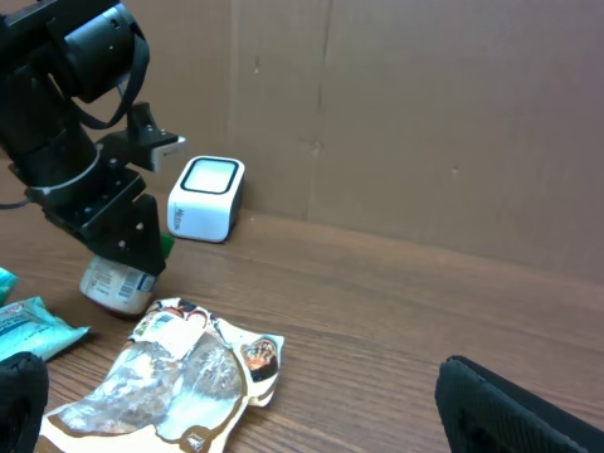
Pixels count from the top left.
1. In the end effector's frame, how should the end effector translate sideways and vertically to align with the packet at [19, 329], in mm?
left by 192, down by 152
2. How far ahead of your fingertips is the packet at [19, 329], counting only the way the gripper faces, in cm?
20.3
